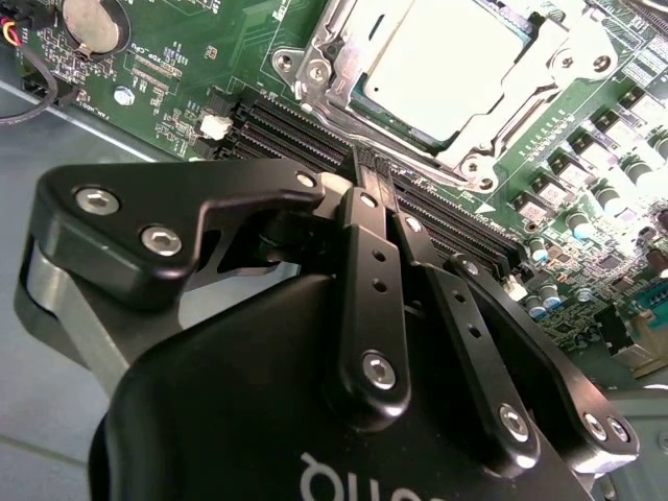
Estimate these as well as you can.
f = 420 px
Operator: Pixel x=377, y=432 is how far from pixel x=462, y=377 in inches?
Robot: Just about 0.9 inches.
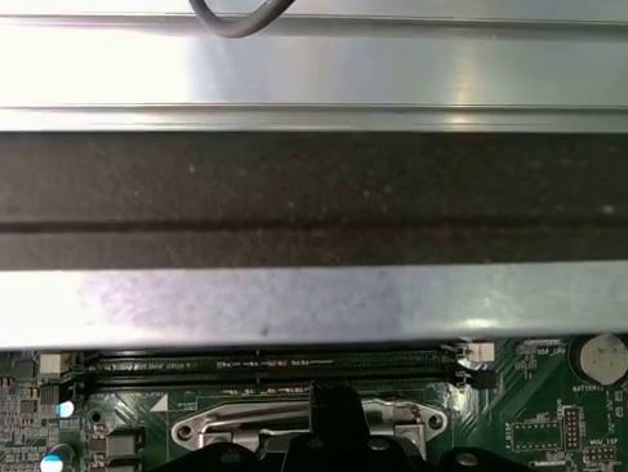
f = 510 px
Operator: Pixel x=66, y=409 is how far from pixel x=194, y=45 in inches?
Robot: Just about 6.1 inches.
